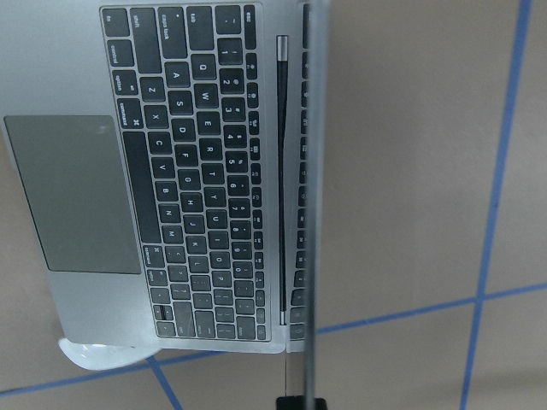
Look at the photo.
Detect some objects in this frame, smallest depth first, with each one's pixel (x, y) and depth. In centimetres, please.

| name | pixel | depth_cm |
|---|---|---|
| silver laptop | [158, 152] | 28.9 |
| white plastic object | [91, 357] | 41.2 |

